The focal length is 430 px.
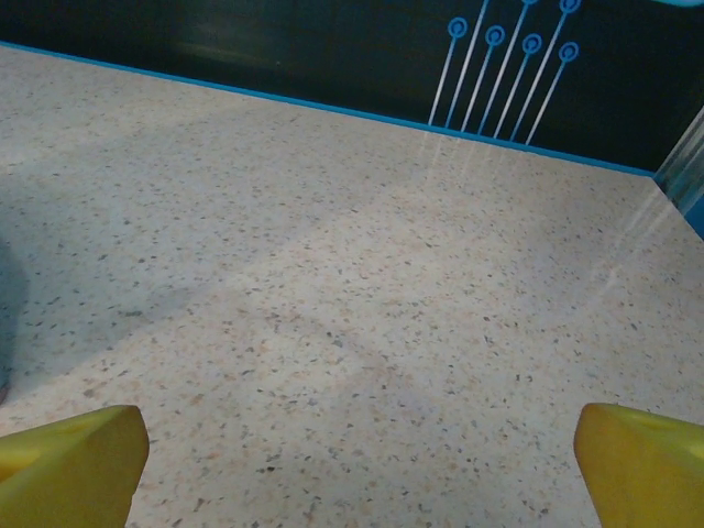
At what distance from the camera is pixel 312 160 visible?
34.8cm

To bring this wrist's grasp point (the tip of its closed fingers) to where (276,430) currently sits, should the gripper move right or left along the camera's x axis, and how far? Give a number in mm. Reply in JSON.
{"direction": "left", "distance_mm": 34}

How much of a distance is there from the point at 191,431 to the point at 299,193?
185mm

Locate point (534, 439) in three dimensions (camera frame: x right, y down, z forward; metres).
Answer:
(0.083, 0.078, 0.196)

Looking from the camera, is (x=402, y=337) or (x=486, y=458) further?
(x=402, y=337)

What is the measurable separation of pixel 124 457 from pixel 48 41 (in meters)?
0.53

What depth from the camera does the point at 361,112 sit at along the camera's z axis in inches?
18.13

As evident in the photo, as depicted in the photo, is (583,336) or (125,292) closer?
(125,292)

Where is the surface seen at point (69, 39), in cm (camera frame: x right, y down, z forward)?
(-29.7, -24.0, 44.6)

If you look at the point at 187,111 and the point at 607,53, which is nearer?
the point at 187,111

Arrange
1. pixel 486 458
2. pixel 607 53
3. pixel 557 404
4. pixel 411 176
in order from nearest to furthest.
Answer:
pixel 486 458
pixel 557 404
pixel 411 176
pixel 607 53

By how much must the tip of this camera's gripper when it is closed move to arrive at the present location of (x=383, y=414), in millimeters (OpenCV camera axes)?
(12, 31, 100)

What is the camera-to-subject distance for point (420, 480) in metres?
0.17

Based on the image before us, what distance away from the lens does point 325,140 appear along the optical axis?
377 millimetres

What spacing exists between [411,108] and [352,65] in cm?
7.7

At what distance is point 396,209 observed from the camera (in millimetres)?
316

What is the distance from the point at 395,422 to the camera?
191 mm

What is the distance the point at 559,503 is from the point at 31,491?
186mm

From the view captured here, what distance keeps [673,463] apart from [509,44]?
437 mm

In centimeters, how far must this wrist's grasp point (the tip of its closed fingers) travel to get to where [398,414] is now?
10.8

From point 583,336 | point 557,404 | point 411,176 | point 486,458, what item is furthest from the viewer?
point 411,176

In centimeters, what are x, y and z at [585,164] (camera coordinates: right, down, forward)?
(25.1, -11.3, 46.2)

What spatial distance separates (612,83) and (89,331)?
0.49 metres

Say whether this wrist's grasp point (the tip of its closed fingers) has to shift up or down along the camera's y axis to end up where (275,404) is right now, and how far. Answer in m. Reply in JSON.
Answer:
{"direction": "down", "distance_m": 0.025}

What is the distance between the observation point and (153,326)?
0.21 metres

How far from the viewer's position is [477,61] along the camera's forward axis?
0.42 meters

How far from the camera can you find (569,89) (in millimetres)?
434
